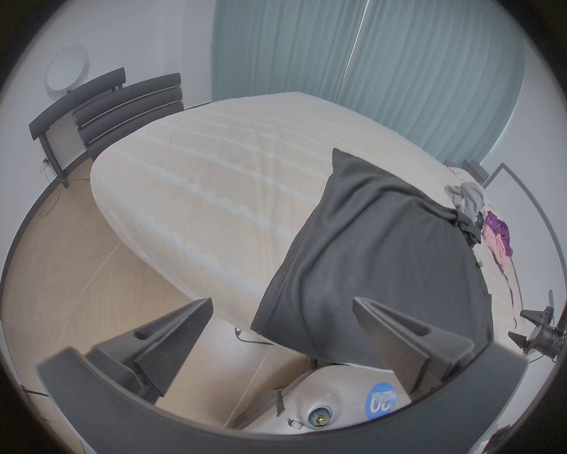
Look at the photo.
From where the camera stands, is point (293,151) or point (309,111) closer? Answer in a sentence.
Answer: Weighing point (293,151) against point (309,111) for camera distance, the nearer is point (293,151).
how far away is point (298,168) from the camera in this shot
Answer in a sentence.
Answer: The z-distance from the camera to point (298,168) is 10.9 inches.
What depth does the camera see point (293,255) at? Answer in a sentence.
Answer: Along the camera's viewing axis, point (293,255) is 6.8 inches out.
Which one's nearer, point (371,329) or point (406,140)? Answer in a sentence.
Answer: From the camera's viewpoint, the closer of point (371,329) and point (406,140) is point (371,329).
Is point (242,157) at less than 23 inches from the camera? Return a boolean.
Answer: true
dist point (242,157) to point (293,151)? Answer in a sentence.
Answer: Measured in 3D, the distance from point (242,157) to point (293,151) is 4.5 inches.
